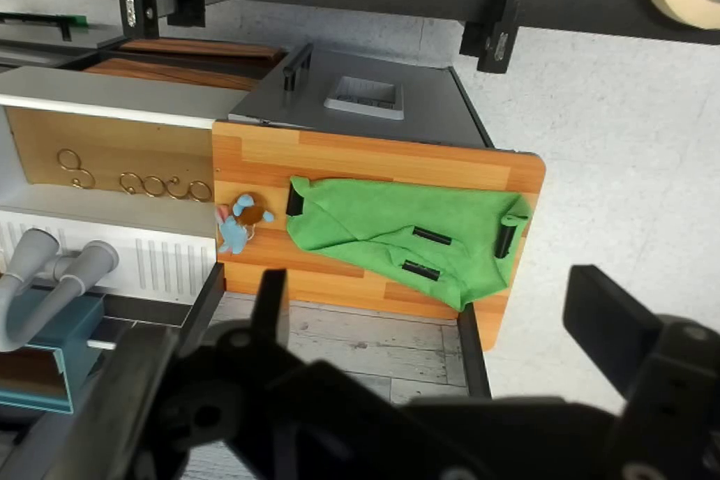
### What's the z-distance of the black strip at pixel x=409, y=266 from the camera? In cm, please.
64.8 cm

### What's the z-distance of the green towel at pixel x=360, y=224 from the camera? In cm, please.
65.2 cm

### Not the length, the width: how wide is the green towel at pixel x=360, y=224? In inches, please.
5.0 in

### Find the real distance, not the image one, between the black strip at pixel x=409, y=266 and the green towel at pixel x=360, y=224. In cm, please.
8.2 cm

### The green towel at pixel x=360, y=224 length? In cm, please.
27.9 cm

